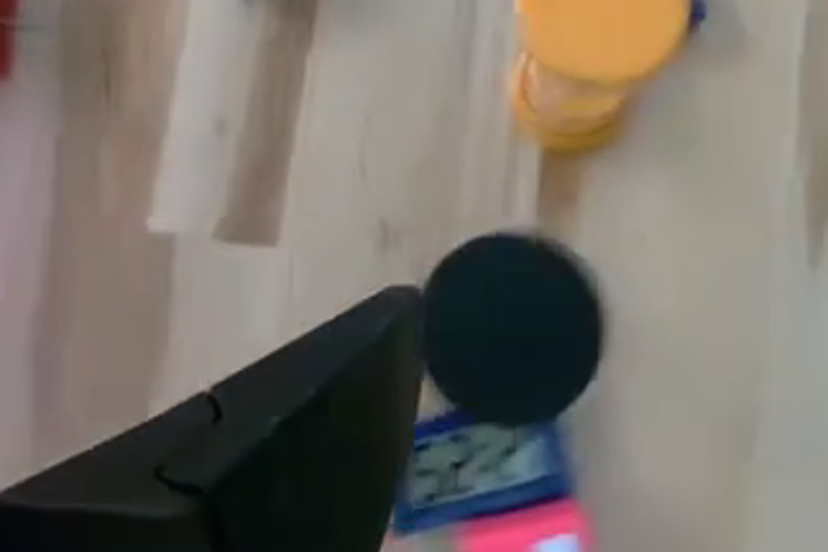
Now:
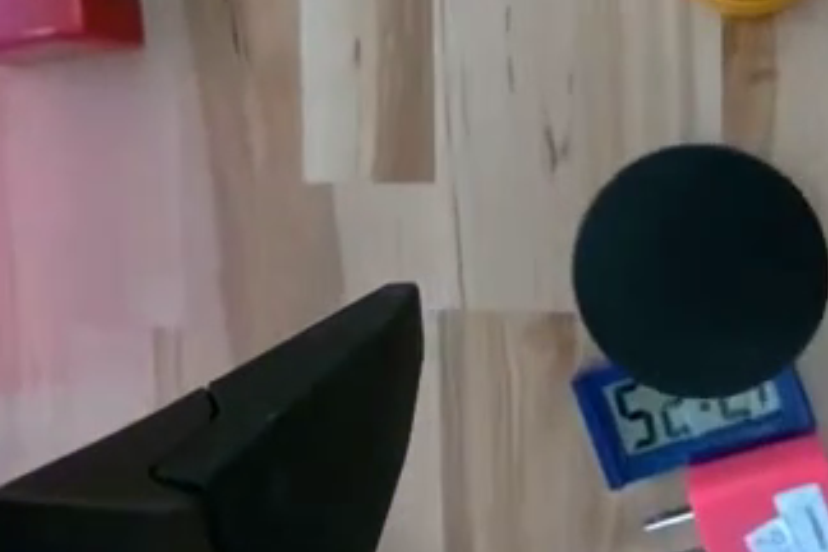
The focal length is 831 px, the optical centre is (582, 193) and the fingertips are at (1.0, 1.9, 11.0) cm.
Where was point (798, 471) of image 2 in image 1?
[559, 523]
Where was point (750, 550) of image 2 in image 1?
out of view
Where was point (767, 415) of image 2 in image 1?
[535, 479]
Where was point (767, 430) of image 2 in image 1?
[535, 492]
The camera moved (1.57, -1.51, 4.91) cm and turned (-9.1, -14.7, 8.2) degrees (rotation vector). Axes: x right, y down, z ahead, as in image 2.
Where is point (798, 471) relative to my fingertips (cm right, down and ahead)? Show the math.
In image 1: (559, 523)
Lens distortion: small
Without the rotation = (559, 523) rotated by (9.1, 14.7, -8.2) degrees = (809, 371)
Disparity in y = 371 − 471 = -100 px
Pixels from centre = 371 − 193 = 178 px
Depth = (focal length × move down − pixels from centre × move ahead) / disparity = (831 × (-1.51) − 178 × 4.91) / (-100) = (-1254.81 − 873.98) / (-100) = -2128.79 / (-100) = 21.3 cm
Right of the camera = (x − centre x) × depth / focal length = (798 − 582) × 21.3 / 831 = 5.5 cm
Down from the camera = (y − centre y) × depth / focal length = (471 − 193) × 21.3 / 831 = 7.1 cm
Offset = (right, down, depth) − fingertips = (5.5, 7.1, 21.3) − (1.0, 1.9, 11.0) = (4.5, 5.2, 10.3) cm
Between the fingers? no
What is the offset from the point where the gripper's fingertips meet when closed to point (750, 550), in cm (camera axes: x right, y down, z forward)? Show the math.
In image 1: out of view, so can't triangulate
Depth by eye ≈ 21.4 cm
Right of the camera = (x − centre x) × depth / focal length = (750 − 582) × 21.4 / 831 = 4.3 cm
Down from the camera = (y − centre y) × depth / focal length = (550 − 193) × 21.4 / 831 = 9.2 cm
Offset = (right, down, depth) − fingertips = (4.3, 9.2, 21.4) − (1.0, 1.9, 11.0) = (3.3, 7.3, 10.4) cm
Between the fingers? no
